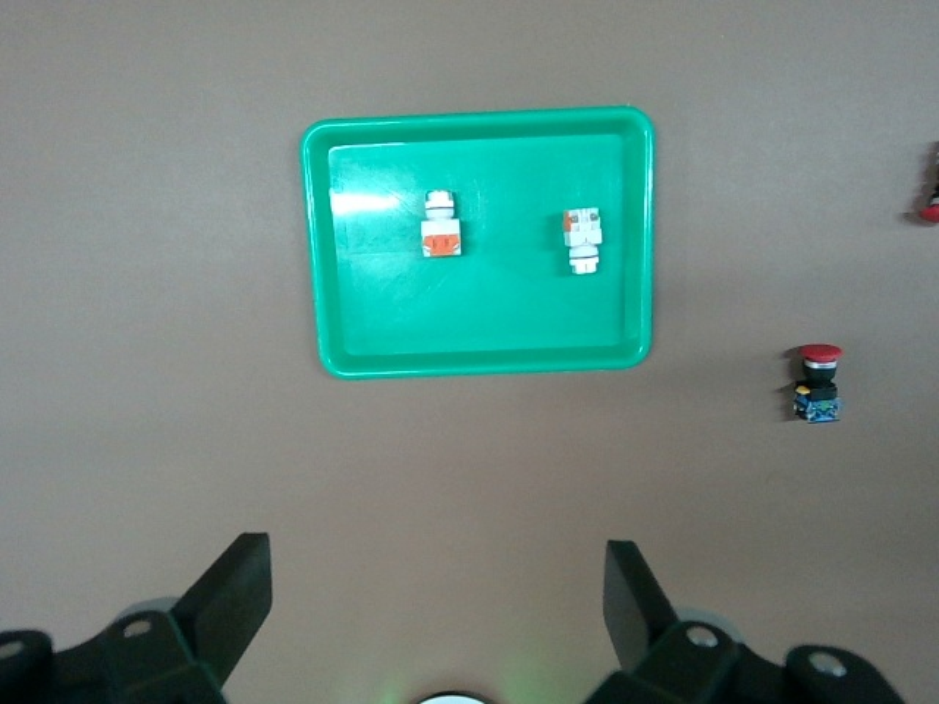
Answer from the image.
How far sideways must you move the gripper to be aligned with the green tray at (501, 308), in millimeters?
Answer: Right: 37 mm.
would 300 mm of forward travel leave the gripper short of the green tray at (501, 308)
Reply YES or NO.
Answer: YES.
